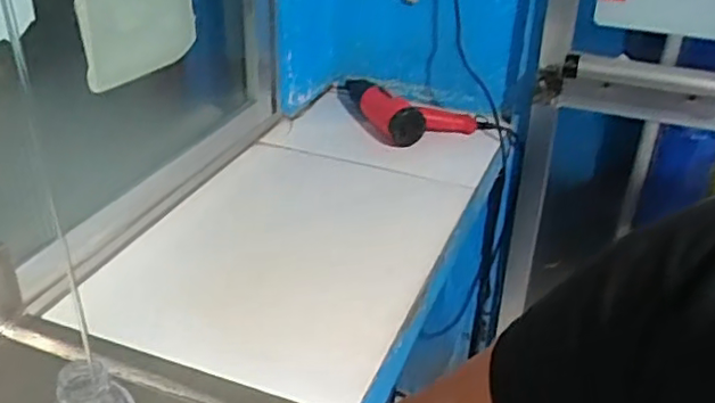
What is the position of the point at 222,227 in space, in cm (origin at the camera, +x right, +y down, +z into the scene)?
(-21.0, 4.0, 109.0)

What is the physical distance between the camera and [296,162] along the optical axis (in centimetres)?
120.8

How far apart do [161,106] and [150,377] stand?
575 mm

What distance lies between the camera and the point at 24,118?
2.894ft

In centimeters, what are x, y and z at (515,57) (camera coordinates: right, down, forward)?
(30.1, -27.5, 133.8)

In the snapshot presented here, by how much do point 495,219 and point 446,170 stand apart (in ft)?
0.851

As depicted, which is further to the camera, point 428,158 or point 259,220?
point 428,158

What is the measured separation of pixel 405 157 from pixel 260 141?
26.2 centimetres

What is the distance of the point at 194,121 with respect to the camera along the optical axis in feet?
4.374

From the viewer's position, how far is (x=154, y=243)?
39.37 inches

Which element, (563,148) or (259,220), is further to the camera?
(563,148)

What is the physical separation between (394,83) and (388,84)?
1.7cm

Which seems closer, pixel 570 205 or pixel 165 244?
pixel 165 244

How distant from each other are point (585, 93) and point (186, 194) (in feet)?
2.373

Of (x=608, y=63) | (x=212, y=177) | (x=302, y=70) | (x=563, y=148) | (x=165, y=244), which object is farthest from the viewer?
(x=563, y=148)

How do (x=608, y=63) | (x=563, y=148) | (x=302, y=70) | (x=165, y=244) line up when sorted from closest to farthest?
(x=165, y=244) → (x=608, y=63) → (x=302, y=70) → (x=563, y=148)

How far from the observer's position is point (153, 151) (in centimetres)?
123.2

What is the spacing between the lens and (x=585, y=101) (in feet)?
4.192

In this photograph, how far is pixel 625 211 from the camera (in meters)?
2.296

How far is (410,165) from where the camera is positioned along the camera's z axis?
1251 millimetres

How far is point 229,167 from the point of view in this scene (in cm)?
116.2

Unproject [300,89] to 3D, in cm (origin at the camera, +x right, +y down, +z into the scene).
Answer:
(-11.4, -22.3, 139.4)

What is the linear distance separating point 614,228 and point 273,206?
1.537 m
